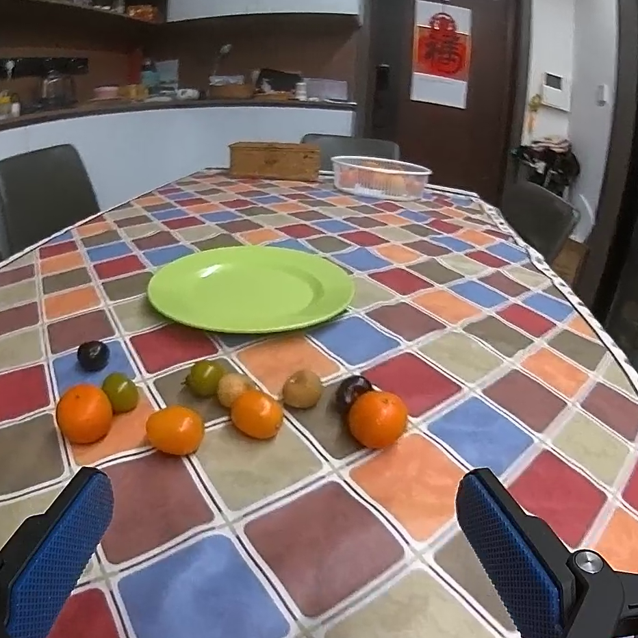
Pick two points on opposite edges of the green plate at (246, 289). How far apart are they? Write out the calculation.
Actual size: about 21.6 cm
Edge pixels: (148, 289), (353, 289)
Size in pixels = 353 - 148 = 205 px
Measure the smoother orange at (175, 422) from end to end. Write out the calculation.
Actual size: about 3.1 cm
Edge pixels: (170, 454), (178, 405)
Size in pixels = sqrt((178 - 170)^2 + (454 - 405)^2) = 50 px
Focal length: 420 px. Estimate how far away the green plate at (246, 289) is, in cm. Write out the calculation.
Depth = focal length * actual size / size in pixels = 420 * 21.6 / 205 = 44.3 cm
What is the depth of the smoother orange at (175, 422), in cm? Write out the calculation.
Depth = focal length * actual size / size in pixels = 420 * 3.1 / 50 = 26.0 cm
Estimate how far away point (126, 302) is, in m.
0.44
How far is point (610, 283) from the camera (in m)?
1.57
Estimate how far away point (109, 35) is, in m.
1.69
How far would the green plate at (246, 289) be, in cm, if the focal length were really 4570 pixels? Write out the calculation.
Depth = focal length * actual size / size in pixels = 4570 * 21.6 / 205 = 481.5 cm
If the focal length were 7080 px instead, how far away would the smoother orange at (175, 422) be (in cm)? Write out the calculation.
Depth = focal length * actual size / size in pixels = 7080 * 3.1 / 50 = 439.0 cm
